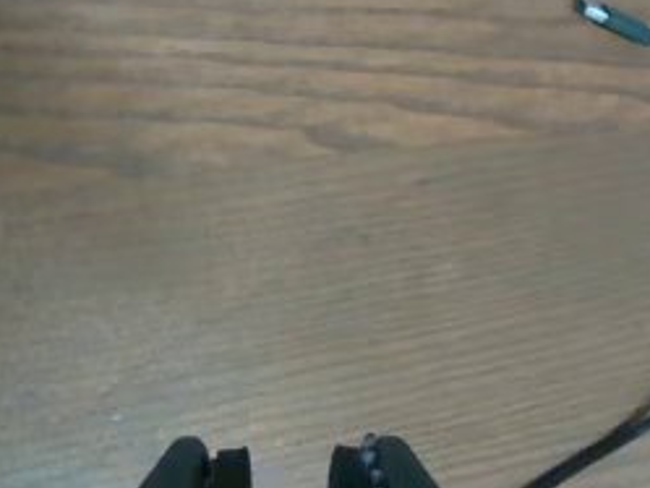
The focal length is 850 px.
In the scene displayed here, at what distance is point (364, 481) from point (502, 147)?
0.985ft

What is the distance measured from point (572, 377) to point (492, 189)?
0.086 metres

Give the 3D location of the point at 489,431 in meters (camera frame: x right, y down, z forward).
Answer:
(0.064, 0.073, 0.343)

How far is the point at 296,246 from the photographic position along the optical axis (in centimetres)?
32.7

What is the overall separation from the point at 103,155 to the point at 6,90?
1.61 inches

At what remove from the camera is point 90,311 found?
29.1 cm

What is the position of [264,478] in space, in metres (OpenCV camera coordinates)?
(-0.022, 0.082, 0.304)

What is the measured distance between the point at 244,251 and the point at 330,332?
0.045m

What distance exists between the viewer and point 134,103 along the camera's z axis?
12.34 inches

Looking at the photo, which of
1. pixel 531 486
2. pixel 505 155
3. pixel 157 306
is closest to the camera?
pixel 157 306

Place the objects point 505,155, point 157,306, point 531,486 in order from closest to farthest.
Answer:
point 157,306 → point 531,486 → point 505,155

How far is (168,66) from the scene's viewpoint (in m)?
0.322

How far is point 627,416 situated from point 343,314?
137mm

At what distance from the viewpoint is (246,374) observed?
309 millimetres

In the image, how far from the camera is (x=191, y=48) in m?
0.328

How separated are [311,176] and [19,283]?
11.8cm

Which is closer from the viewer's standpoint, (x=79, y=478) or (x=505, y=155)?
(x=79, y=478)

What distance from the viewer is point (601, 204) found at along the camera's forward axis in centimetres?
39.1

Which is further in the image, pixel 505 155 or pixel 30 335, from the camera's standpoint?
pixel 505 155

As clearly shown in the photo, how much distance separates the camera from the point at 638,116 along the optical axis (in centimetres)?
41.2

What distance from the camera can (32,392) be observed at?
27.9 centimetres

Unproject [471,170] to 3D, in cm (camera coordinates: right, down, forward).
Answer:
(6.2, -3.2, 36.7)
